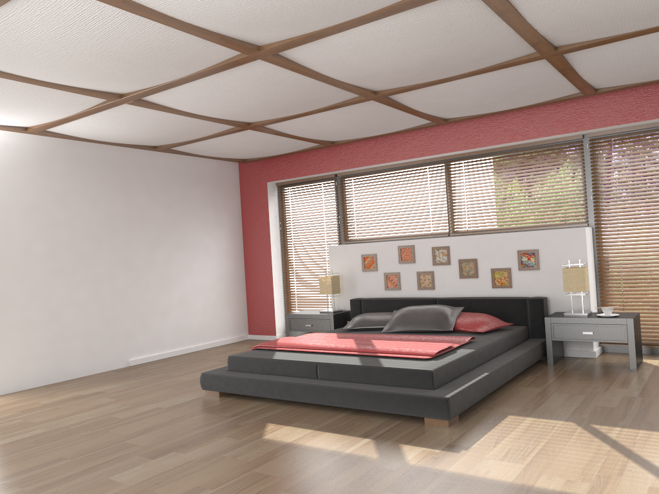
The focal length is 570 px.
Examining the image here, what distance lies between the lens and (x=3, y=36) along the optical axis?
3014 mm

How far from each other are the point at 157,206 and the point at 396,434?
14.5 feet

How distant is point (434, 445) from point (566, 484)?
30.6 inches

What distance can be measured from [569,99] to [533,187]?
0.96 m

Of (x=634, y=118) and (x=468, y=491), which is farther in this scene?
(x=634, y=118)

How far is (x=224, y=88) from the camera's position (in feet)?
13.6

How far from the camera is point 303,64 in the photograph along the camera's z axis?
381cm

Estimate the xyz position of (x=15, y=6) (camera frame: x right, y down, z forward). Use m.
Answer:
(-1.50, -1.15, 2.73)

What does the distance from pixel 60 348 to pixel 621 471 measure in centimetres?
502

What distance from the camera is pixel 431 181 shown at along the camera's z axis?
640 centimetres

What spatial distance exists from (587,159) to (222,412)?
4088 mm

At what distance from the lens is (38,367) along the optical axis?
215 inches

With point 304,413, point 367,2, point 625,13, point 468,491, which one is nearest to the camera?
point 468,491

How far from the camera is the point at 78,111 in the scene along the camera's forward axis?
4601 millimetres

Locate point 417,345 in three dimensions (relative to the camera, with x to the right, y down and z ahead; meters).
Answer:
(0.67, 0.75, 4.34)

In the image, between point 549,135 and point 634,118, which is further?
point 549,135

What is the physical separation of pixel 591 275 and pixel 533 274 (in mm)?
511

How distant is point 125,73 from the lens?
3.64m

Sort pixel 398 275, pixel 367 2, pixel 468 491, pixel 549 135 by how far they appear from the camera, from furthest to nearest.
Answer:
pixel 398 275, pixel 549 135, pixel 367 2, pixel 468 491

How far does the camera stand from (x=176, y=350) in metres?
6.80

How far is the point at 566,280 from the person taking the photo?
5.06 metres

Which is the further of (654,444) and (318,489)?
(654,444)

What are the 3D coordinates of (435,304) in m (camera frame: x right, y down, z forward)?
(1.10, 0.60, 5.92)
